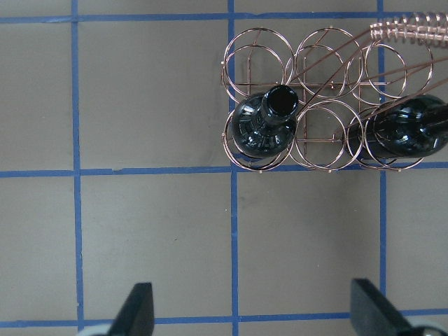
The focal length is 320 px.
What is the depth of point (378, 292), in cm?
13.0
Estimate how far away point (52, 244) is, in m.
0.51
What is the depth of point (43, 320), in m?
0.51
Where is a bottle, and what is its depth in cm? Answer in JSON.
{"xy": [253, 126], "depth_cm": 33.0}
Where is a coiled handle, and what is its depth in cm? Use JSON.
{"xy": [427, 28], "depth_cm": 18.7}
